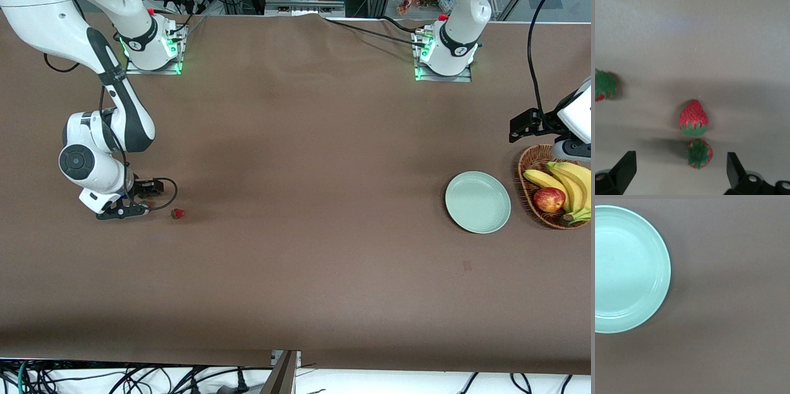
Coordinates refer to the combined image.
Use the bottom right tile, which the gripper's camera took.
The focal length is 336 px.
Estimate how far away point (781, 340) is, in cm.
56.0
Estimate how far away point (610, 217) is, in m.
0.511
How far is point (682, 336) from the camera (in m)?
0.558
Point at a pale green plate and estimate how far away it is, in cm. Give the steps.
Pixel: (605, 268)
Opposite edges: (606, 205), (606, 333)
Span in pixels = 333 - 205 = 128 px
True span ≈ 19.9 cm
Depth = focal length × true span / span in pixels = 336 × 19.9 / 128 = 52.2 cm
